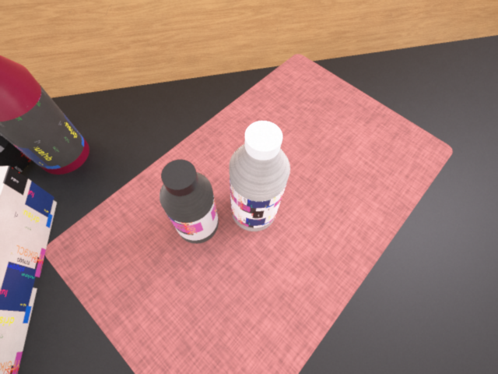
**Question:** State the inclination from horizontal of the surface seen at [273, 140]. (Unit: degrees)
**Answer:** 0

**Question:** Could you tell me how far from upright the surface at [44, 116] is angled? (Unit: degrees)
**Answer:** 0

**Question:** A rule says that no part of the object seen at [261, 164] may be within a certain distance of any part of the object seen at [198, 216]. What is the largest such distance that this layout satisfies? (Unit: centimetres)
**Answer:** 1.8

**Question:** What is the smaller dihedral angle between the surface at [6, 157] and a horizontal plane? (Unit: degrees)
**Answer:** 90

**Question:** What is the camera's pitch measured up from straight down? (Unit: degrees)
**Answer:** 27

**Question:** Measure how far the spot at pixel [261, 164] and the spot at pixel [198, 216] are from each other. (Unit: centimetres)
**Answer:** 8.4

